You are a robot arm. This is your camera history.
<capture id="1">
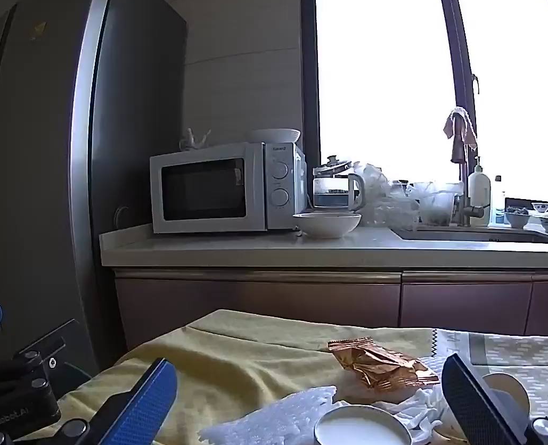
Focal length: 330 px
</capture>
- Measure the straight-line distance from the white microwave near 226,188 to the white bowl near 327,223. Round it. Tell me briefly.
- About 0.30 metres apart.
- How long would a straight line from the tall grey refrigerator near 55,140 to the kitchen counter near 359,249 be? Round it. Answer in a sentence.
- They're about 0.79 metres apart.
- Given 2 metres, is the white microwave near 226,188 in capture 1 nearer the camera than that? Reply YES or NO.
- YES.
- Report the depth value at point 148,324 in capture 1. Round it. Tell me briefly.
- Maybe 0.78 metres.
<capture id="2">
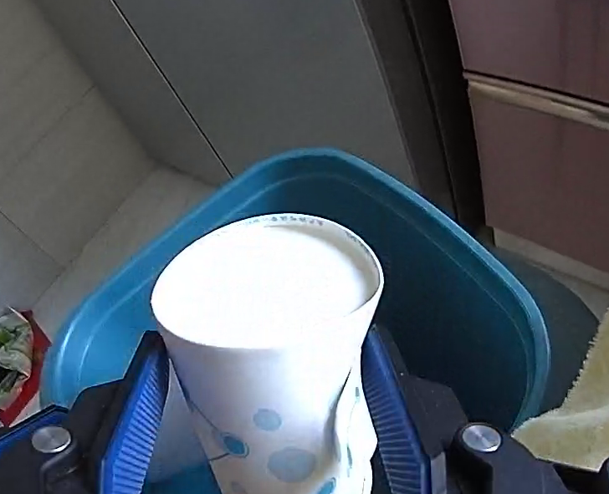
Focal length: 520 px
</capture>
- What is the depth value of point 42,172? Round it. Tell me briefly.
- About 1.16 metres from the camera.
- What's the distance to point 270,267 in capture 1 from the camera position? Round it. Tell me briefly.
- 0.70 metres, roughly.
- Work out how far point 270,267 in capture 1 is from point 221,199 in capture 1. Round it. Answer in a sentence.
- They're about 0.31 metres apart.
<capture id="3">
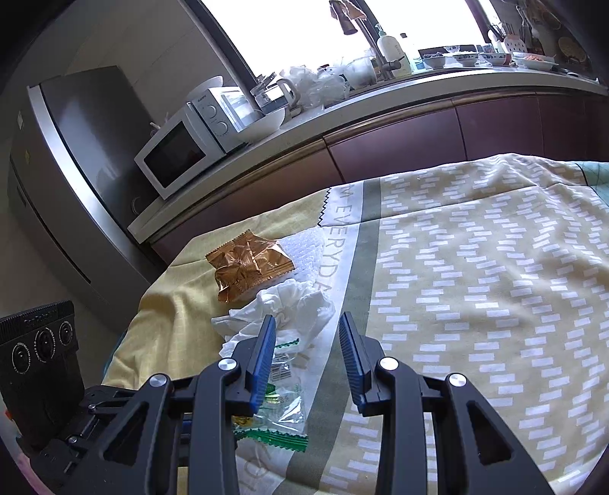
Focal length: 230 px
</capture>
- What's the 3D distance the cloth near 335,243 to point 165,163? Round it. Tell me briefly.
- Approximately 0.84 metres.
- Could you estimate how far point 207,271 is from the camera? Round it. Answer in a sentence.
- The depth is 0.33 metres.
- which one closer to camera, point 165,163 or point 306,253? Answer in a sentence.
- That's point 306,253.
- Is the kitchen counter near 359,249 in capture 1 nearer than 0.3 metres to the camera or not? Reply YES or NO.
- NO.
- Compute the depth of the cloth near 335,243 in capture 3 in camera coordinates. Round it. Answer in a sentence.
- It's about 0.23 metres away.
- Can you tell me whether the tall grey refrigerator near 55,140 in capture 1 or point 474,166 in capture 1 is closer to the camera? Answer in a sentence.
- The tall grey refrigerator near 55,140 in capture 1 is nearer the lens.
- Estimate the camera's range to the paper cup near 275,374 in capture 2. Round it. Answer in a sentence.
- I'd say 0.10 metres.
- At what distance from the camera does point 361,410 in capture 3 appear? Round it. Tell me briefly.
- Roughly 0.07 metres from the viewpoint.
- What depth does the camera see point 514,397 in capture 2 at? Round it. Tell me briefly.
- Depth: 0.17 metres.
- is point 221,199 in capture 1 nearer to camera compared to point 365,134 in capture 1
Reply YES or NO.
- YES.
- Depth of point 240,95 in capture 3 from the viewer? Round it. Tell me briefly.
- Close to 0.74 metres.
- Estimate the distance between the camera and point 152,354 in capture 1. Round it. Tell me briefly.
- Looks like 0.38 metres.
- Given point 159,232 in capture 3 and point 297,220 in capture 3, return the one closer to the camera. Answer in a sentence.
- Point 297,220 in capture 3 is closer to the camera.
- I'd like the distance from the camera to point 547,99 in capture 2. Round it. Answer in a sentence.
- I'd estimate 0.53 metres.
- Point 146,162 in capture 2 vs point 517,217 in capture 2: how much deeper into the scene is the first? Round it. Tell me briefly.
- Close to 0.63 metres.
